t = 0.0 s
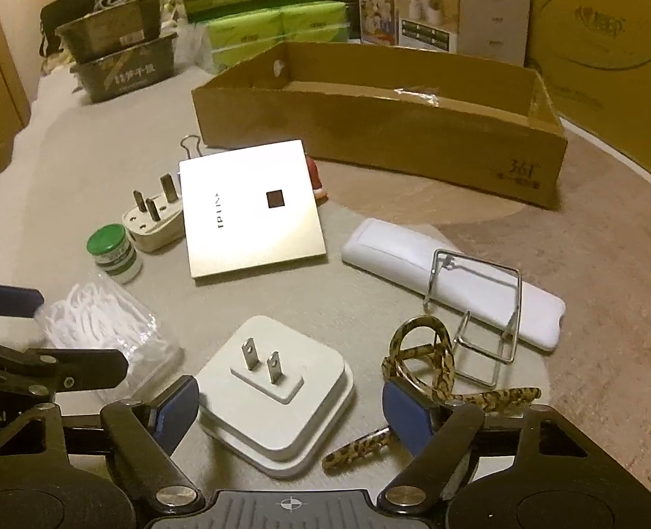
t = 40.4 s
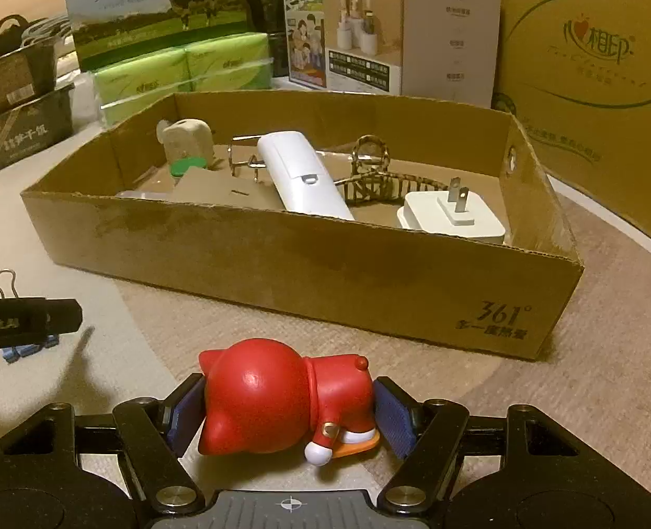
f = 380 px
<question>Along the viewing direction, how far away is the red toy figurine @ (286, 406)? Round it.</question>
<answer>11 centimetres.</answer>
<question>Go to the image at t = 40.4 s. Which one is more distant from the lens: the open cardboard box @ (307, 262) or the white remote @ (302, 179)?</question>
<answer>The white remote.</answer>
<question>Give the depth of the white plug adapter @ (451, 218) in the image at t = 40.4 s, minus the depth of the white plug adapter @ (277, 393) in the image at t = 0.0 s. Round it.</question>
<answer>7 centimetres.</answer>
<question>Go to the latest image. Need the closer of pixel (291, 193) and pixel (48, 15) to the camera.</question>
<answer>Pixel (291, 193).</answer>
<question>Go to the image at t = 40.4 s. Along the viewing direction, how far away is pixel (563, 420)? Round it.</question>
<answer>15 centimetres.</answer>
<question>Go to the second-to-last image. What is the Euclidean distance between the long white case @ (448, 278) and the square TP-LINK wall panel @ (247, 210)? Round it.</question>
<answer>13 centimetres.</answer>
